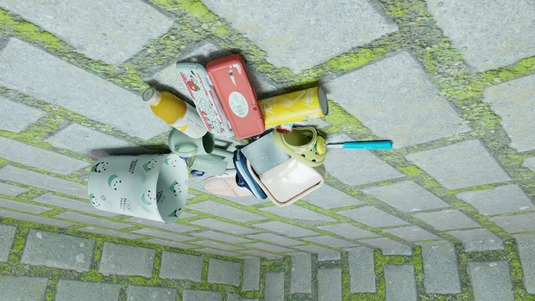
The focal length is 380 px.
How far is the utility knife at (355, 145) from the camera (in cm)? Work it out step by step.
Opposite edges: (326, 144), (391, 144)
Physical span across the line of sight: about 19.1 cm
Span in pixels = 391 - 326 = 65 px
Depth = focal length * physical span / span in pixels = 380 * 19.1 / 65 = 111.7 cm
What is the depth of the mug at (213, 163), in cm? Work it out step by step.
Opposite edges: (188, 158), (226, 168)
Physical span across the line of sight: about 11.9 cm
Span in pixels = sqrt((226 - 188)^2 + (168 - 158)^2) = 39 px
Depth = focal length * physical span / span in pixels = 380 * 11.9 / 39 = 115.9 cm
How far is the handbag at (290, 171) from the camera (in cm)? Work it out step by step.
Opposite edges: (265, 134), (302, 196)
Physical span across the line of sight: about 21.7 cm
Span in pixels = sqrt((302 - 265)^2 + (196 - 134)^2) = 72 px
Depth = focal length * physical span / span in pixels = 380 * 21.7 / 72 = 114.5 cm
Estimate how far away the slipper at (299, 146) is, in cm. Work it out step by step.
Opposite edges: (273, 129), (324, 159)
Physical span across the line of sight: about 15.9 cm
Span in pixels = sqrt((324 - 273)^2 + (159 - 129)^2) = 59 px
Depth = focal length * physical span / span in pixels = 380 * 15.9 / 59 = 102.4 cm
